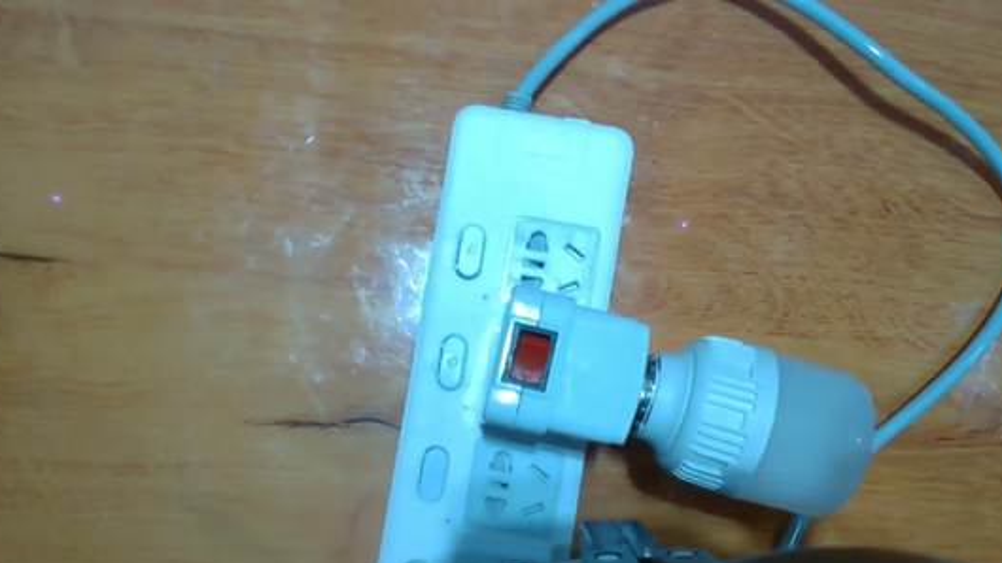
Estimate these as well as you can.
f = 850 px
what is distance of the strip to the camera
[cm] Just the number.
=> 32.2
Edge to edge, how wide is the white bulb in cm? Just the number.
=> 4.5
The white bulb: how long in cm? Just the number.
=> 6.9
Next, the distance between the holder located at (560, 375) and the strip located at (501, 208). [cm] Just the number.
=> 9.1
